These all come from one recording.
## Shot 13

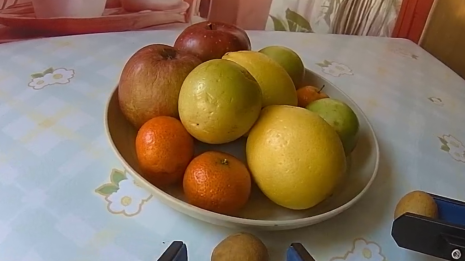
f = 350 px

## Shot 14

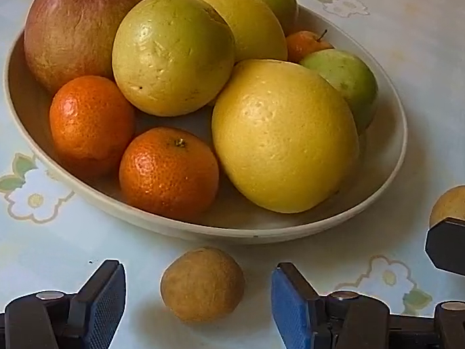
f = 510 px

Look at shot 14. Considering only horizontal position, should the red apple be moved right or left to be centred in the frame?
right
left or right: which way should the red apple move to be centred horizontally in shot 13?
right
